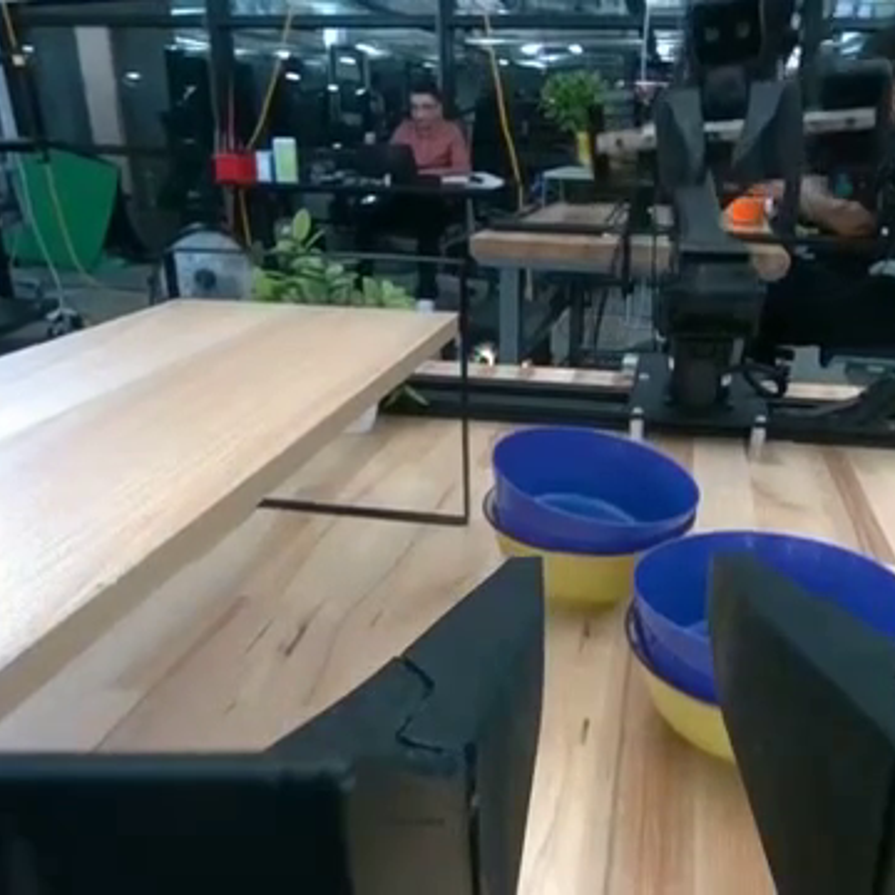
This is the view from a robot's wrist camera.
What direction, left or right, puts the gripper in line with the yellow-sided bowl located at column 694, row 719? Answer: right
In the wrist image, what vertical offset does the yellow-sided bowl located at column 694, row 719 have from the end effector's pointing axis? Roughly is fine. Say it as you would aloud. Answer: one hundred forty-nine millimetres down
Report the distance the blue bowl located at column 595, row 495 lies ahead of the fingertips along the gripper's heading. Roughly is fine. Say it as you would aloud. Answer: three hundred seventy-one millimetres
Tool tip moves 300 millimetres along its heading. Still short of the yellow-sided bowl located at column 694, row 719 afterwards? Answer: no
